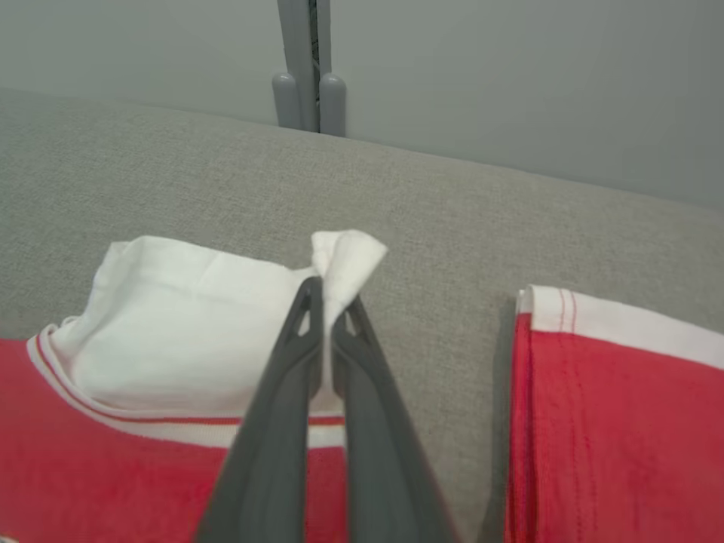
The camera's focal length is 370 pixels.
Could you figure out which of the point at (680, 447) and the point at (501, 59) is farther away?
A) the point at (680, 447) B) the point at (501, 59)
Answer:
B
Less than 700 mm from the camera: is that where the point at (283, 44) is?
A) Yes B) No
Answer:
A
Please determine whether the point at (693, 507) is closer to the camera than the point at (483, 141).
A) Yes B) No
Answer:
A
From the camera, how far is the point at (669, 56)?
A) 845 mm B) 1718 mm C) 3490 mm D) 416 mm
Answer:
D
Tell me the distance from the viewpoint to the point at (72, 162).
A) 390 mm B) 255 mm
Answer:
B
